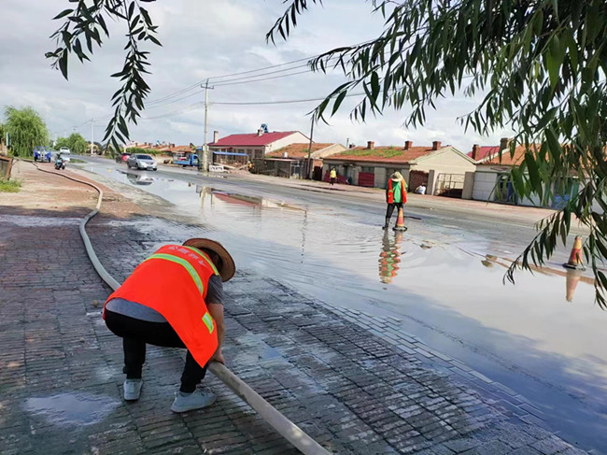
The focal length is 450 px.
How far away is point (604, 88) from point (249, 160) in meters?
66.7

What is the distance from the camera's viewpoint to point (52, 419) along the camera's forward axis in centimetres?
282

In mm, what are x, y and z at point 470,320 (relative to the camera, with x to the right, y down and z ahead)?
(2048, 1147, 5516)

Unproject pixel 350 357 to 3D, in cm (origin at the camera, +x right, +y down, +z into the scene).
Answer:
(43, 118, 407)

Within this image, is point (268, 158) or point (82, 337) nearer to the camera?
point (82, 337)

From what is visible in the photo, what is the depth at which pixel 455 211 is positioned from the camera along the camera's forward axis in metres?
22.0

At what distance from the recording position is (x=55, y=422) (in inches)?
110

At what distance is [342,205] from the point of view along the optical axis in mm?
20453

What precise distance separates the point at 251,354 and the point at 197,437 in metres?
1.26

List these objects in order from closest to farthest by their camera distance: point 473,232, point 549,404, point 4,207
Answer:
point 549,404 < point 4,207 < point 473,232

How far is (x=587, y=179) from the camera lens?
2.07 m

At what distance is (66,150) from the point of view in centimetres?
6078

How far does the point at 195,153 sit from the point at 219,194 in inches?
2249

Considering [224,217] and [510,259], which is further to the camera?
[224,217]

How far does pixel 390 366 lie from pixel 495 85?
2.69 m

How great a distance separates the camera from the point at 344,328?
15.8 feet

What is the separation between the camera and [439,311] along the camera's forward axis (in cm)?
581

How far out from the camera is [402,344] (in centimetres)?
453

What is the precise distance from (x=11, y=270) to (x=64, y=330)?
8.30ft

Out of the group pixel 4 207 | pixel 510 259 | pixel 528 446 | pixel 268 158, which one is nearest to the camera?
pixel 528 446

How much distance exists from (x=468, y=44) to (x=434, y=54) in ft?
0.88

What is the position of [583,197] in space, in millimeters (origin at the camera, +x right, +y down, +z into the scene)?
(1285, -137, 2062)

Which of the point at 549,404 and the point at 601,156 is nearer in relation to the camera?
the point at 601,156
